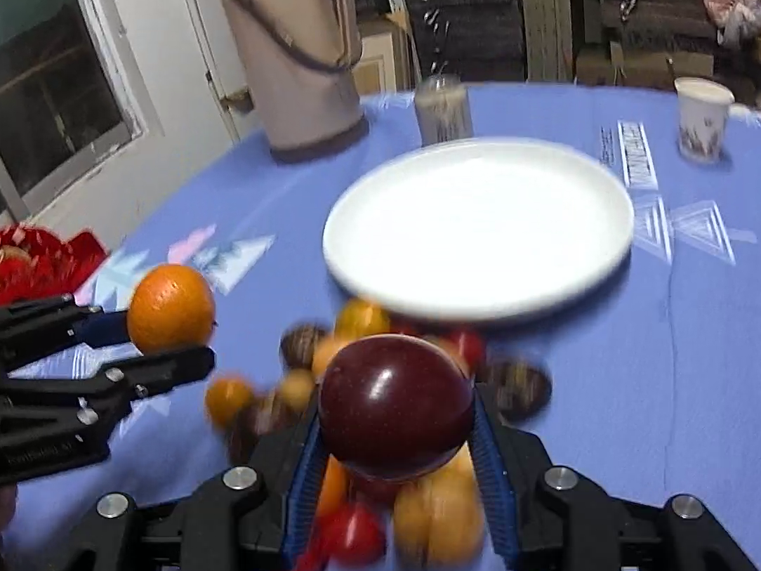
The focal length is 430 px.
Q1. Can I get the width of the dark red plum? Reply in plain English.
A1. Something like 1.5in.

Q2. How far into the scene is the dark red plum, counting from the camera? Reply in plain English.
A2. Maybe 3.7in.

